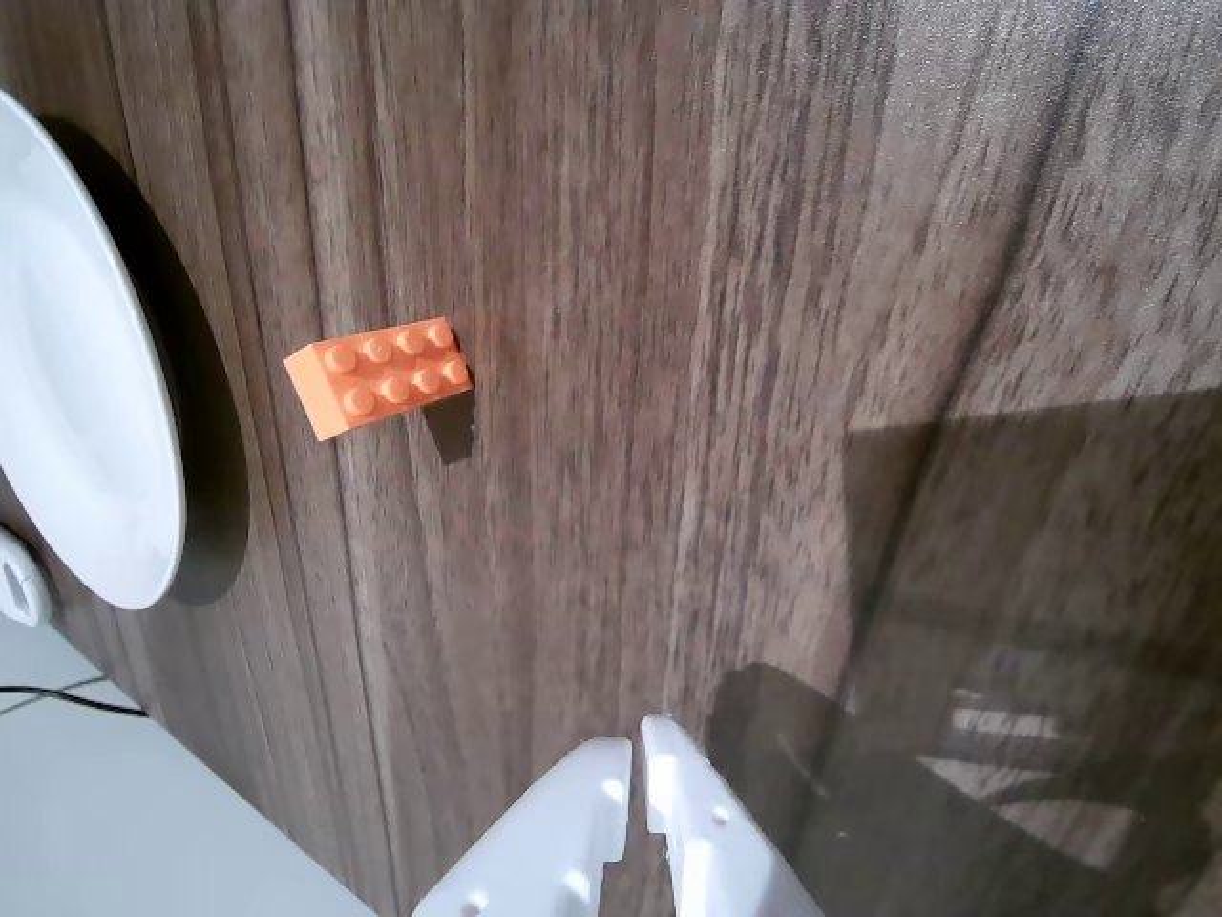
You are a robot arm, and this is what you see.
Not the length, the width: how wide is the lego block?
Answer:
roughly 16 millimeters
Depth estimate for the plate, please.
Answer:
roughly 263 millimeters
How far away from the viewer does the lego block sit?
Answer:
roughly 125 millimeters
